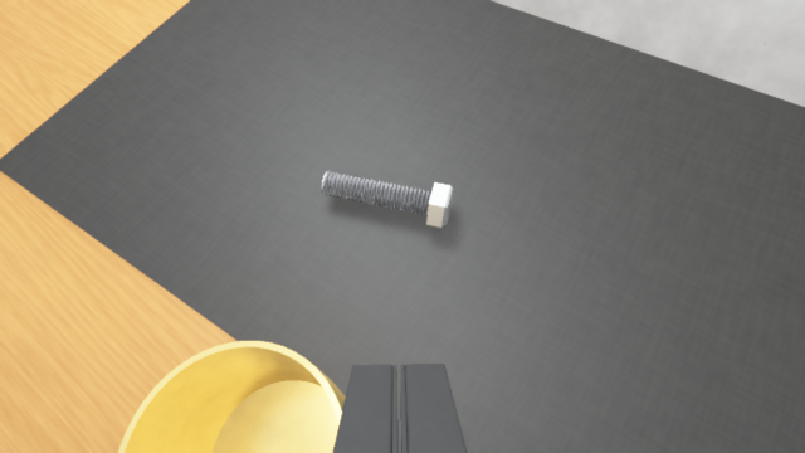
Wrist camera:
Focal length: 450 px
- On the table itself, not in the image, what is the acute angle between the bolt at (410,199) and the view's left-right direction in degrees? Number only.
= 15
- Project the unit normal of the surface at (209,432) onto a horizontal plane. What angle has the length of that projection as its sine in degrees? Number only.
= 84
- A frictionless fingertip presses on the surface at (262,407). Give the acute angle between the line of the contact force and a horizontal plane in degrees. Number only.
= 90
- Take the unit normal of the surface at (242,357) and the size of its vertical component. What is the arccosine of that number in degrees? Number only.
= 89
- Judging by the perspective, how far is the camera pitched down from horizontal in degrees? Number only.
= 62
